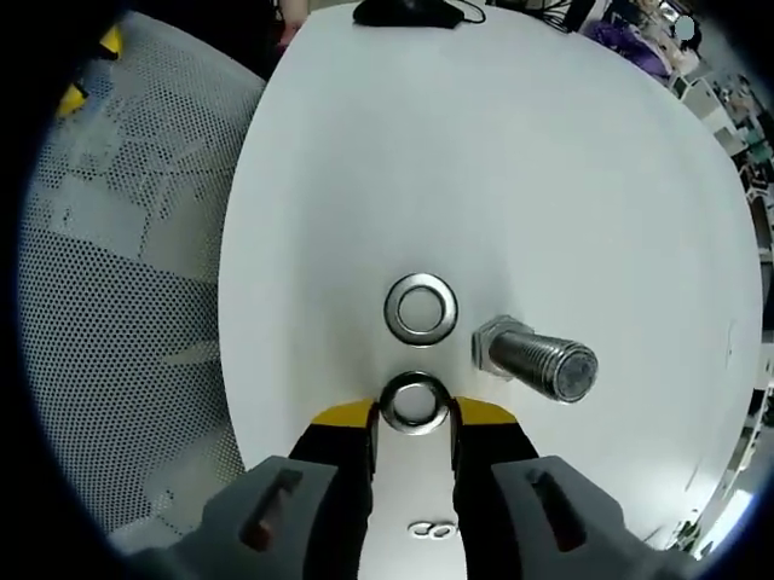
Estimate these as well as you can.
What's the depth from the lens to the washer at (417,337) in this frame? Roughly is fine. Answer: 127 millimetres.
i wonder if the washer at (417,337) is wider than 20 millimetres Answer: Yes.
